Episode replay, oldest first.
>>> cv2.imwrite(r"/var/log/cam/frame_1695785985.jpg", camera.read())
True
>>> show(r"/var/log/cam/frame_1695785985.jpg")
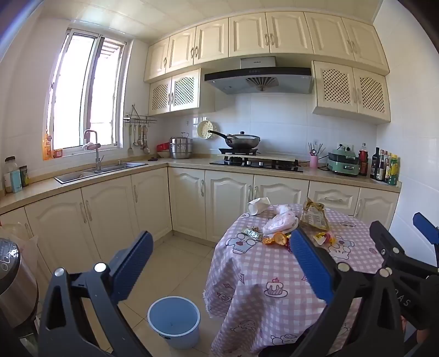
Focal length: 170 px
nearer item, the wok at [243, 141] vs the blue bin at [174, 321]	The blue bin.
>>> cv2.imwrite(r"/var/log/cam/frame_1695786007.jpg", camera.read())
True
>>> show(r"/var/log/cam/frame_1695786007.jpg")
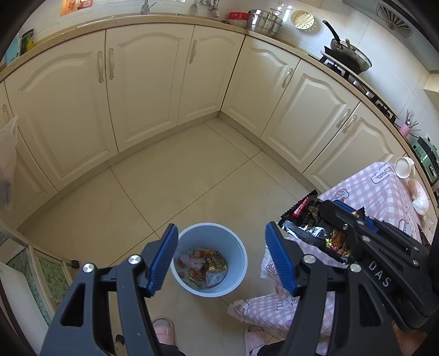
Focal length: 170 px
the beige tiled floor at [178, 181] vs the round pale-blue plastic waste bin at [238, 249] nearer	The round pale-blue plastic waste bin.
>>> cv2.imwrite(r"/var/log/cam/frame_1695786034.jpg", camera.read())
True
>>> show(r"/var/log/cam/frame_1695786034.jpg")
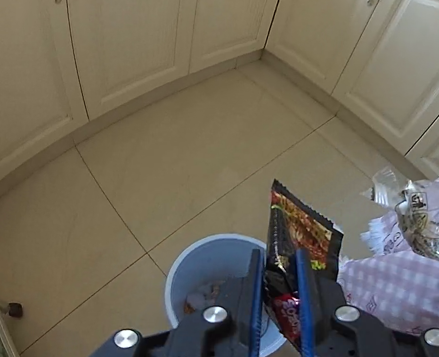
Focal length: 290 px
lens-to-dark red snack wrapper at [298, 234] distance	0.5ft.
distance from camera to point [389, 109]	3.2ft.
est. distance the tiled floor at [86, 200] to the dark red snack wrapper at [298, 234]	2.8ft.
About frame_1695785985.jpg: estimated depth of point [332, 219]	1.9ft.
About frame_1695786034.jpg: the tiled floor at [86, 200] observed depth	2.8ft.
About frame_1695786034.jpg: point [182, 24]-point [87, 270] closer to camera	Point [87, 270].
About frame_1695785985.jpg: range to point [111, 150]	4.9ft.
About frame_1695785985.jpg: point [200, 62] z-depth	4.4ft.
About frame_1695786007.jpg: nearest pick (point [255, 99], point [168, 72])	Point [168, 72].
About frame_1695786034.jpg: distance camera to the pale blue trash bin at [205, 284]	2.4ft.
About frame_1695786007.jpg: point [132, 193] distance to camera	2.7ft.
